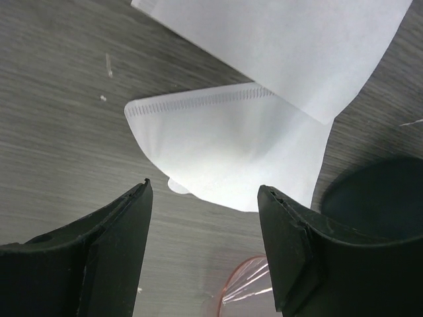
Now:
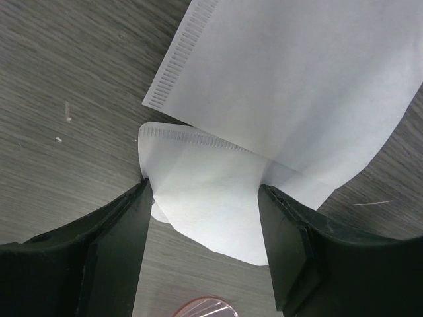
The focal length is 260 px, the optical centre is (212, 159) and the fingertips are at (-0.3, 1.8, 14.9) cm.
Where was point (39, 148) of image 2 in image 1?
[86, 111]
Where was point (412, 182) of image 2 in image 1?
out of view
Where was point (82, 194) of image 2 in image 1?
[129, 157]
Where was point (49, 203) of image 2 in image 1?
[100, 172]
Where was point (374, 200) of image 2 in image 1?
[421, 116]
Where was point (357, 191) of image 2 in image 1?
[403, 108]
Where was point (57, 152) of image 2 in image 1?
[102, 113]
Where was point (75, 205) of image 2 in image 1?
[124, 170]
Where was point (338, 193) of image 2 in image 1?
[383, 113]
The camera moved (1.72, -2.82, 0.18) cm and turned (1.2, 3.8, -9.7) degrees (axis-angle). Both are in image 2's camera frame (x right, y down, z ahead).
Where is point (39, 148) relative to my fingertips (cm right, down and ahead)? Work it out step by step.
In image 1: (86, 111)
Lens distortion: small
Corrected for the turn = (86, 111) rotated by (-1.2, -3.8, 9.7) degrees = (75, 92)
Parallax in y = 92 − 148 = -56 px
Pixels from centre = 92 − 159 = -67 px
Depth = (focal length × move down − pixels from centre × move ahead) ÷ parallax = (260 × (-2.82) − (-67) × 0.18) ÷ (-56) = (-733.2 − (-12.06)) ÷ (-56) = -721.14 ÷ (-56) = 12.9 cm
Right of the camera = (x − centre x) × depth ÷ focal length = (39 − 212) × 12.9 ÷ 260 = -8.6 cm
Down from the camera = (y − centre y) × depth ÷ focal length = (148 − 159) × 12.9 ÷ 260 = -0.5 cm
From the fingertips = (right, down, depth) − fingertips = (-8.6, -0.5, 12.9) − (-0.3, 1.8, 14.9) = (-8.3, -2.3, -2.0) cm
If I closed now, would that point be between the fingertips? no
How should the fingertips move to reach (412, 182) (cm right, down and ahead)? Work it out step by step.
In image 1: out of view, so can't triangulate
Estimated depth ≈ 15.7 cm
Right of the camera ≈ 12.3 cm
Down from the camera ≈ 1.4 cm
From the fingertips = (right, down, depth) − fingertips = (12.3, 1.4, 15.7) − (-0.3, 1.8, 14.9) = (12.6, -0.4, 0.8) cm
If I closed now, would that point be between the fingertips? no
